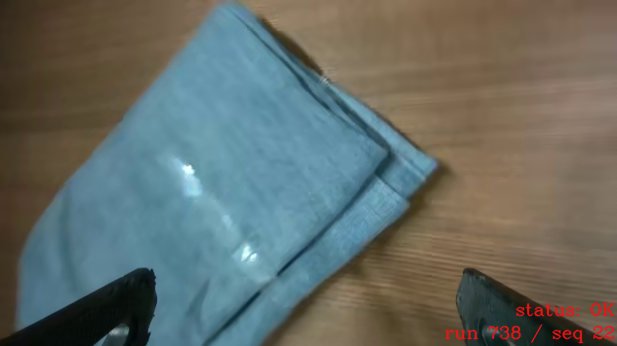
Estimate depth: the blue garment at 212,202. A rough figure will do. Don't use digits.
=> eight inches
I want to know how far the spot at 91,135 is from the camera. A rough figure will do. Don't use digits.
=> eleven inches
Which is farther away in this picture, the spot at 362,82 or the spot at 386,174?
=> the spot at 362,82
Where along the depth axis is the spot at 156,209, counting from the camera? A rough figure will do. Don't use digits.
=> eight inches
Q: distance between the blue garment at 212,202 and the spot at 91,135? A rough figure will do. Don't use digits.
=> seven inches
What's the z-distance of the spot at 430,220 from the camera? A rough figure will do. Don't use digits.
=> eight inches
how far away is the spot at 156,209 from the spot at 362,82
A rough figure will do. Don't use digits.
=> six inches
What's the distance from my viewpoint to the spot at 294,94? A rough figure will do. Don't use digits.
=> seven inches
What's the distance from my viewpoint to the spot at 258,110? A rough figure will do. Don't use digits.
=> seven inches
